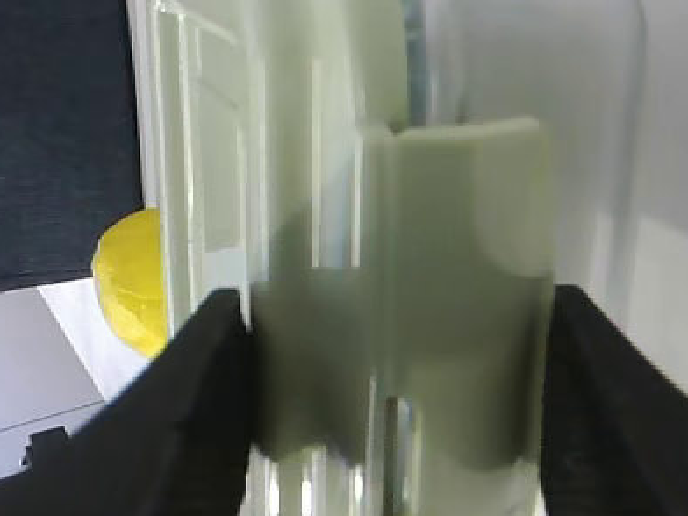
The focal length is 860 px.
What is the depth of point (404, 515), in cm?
10.2
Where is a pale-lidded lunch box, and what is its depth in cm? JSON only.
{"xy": [395, 72], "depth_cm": 9.3}
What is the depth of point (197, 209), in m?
0.149
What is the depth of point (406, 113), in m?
0.093
